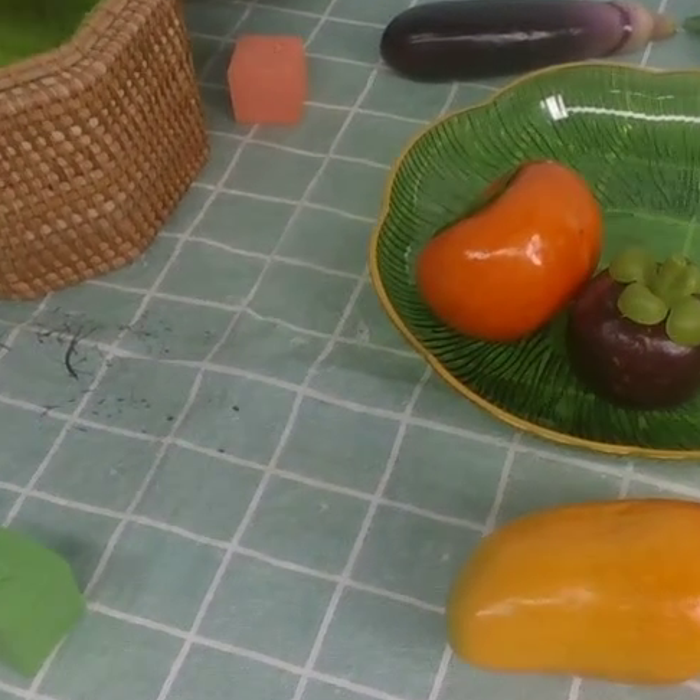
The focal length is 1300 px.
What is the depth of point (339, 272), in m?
0.633
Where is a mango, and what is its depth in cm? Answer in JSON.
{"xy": [605, 589], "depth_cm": 44.9}
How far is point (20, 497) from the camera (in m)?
0.554
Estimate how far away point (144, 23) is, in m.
0.583
